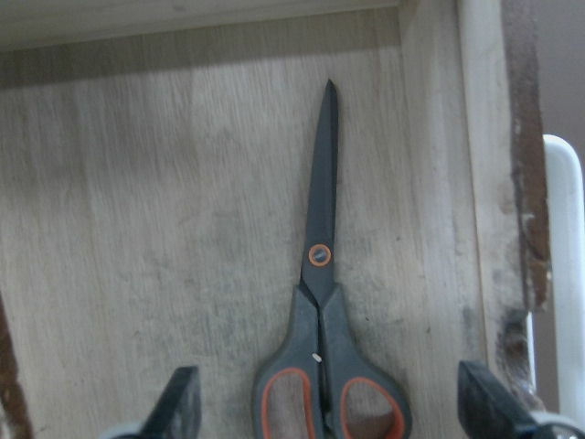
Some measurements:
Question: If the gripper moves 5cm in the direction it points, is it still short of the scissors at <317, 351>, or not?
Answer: No

